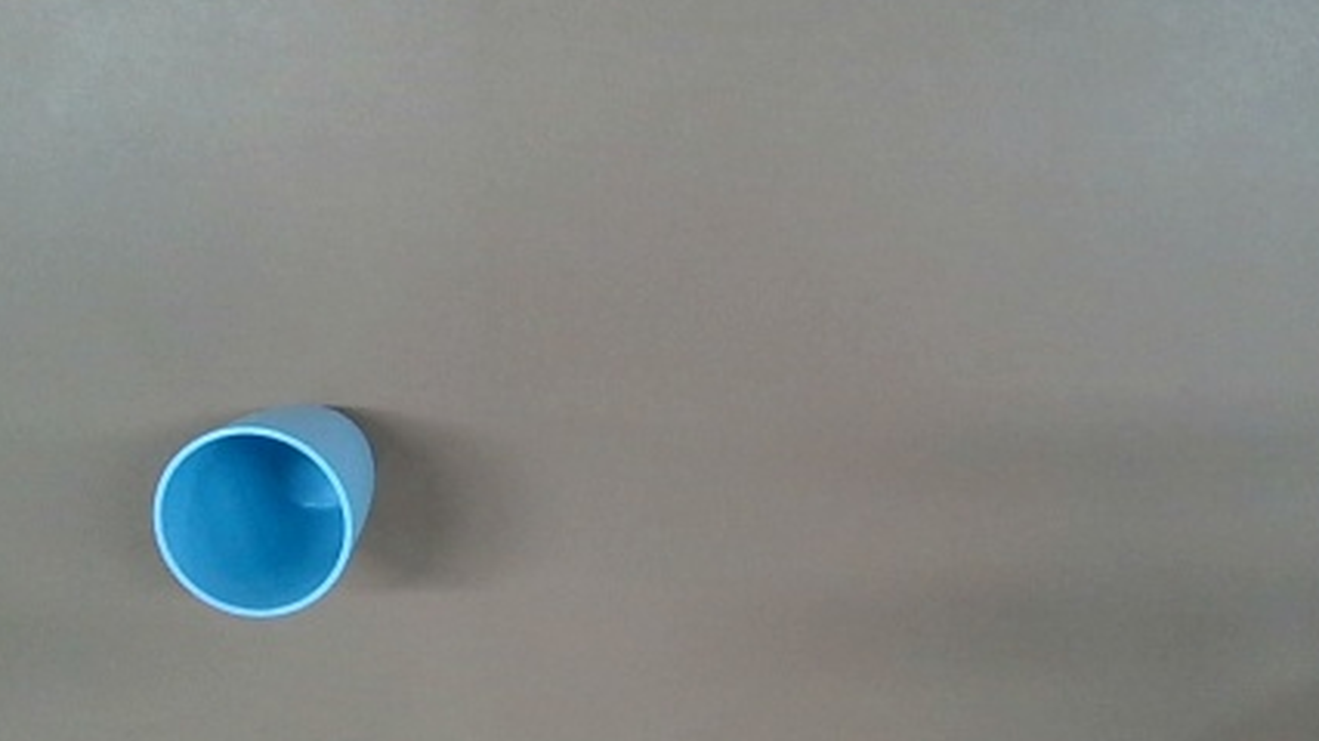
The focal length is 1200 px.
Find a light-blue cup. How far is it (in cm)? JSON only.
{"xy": [264, 501], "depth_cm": 55.2}
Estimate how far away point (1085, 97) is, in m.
0.538
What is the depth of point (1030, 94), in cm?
53.7
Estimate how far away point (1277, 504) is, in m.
0.584
